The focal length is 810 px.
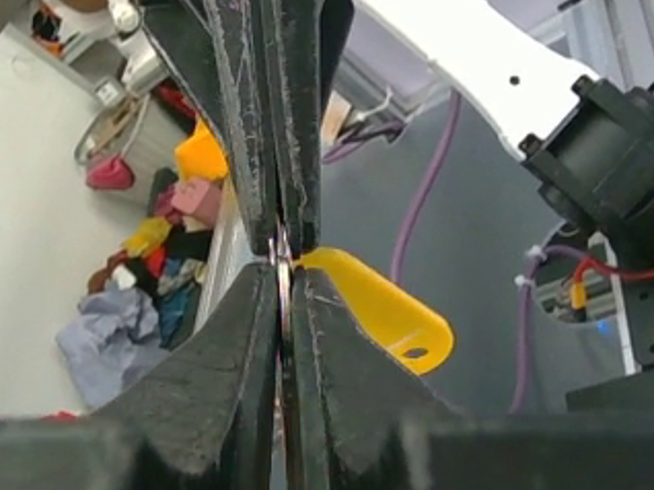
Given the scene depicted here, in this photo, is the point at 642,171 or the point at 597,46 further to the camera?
the point at 597,46

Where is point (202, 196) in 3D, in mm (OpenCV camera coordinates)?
(-404, -159, 2617)

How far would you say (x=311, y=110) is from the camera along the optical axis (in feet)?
0.454

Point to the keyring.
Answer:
[385, 313]

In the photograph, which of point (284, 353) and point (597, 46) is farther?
point (597, 46)

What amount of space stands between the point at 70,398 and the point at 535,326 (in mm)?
2147

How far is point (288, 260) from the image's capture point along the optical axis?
0.145 metres

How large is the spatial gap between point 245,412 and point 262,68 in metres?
0.070

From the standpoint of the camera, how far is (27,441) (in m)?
0.033

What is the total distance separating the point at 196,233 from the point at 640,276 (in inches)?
85.46

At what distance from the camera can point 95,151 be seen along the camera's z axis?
9.491 ft

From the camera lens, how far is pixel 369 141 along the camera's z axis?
0.894 m

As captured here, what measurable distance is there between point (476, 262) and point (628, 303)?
0.154 meters

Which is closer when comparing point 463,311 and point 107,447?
point 107,447

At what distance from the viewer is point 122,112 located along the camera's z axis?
2.880 m

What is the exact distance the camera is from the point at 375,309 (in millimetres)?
157

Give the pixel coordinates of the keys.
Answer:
(288,309)

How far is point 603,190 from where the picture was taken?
1.586 ft

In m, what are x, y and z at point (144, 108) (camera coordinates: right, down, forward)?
(-0.627, -0.472, 2.748)
